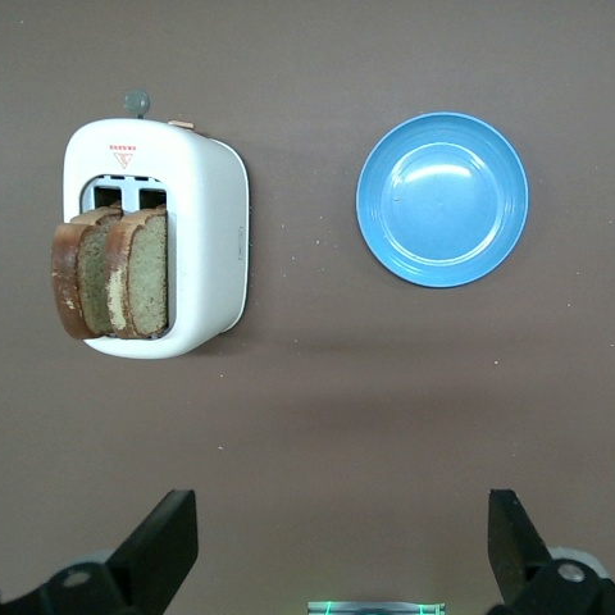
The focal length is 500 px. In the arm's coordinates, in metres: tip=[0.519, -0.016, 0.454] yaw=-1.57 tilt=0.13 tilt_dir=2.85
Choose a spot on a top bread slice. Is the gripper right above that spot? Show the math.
Top bread slice: pixel (80, 288)
Spot straight below the gripper: (381, 284)
Offset right in the image ≈ -0.233 m
Offset up in the image ≈ 0.036 m
Image right, in the arm's axes = (cos(yaw), sin(yaw)) = (cos(-1.57), sin(-1.57)) = (0.001, -1.000)
Image up, in the arm's axes = (-sin(yaw), cos(yaw)) = (1.000, 0.001)
Move = offset right × image right + offset up × image up = -0.233 × (0.001, -1.000) + 0.036 × (1.000, 0.001) = (0.036, 0.233) m
Target = tip + move = (0.519, -0.016) + (0.036, 0.233) = (0.555, 0.217) m
Length of the move = √(0.036² + 0.233²) = 0.236 m
Lined up (within 0.02 m)? 0.236 ≥ 0.02, so no
